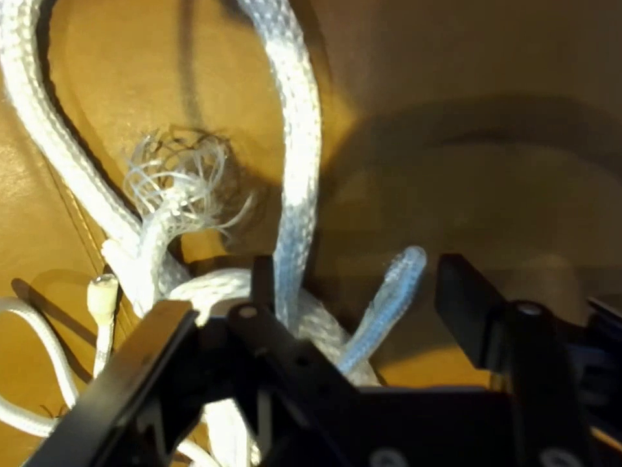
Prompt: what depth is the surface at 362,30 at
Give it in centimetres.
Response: About 16.3cm

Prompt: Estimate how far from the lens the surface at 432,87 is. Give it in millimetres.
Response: About 167mm

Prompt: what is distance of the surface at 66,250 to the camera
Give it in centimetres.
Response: About 21.2cm

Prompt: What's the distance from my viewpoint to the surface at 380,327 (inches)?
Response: About 7.2in

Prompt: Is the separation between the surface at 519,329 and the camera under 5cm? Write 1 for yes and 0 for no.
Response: 0

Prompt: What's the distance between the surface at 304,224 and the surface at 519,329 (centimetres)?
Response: About 8.4cm

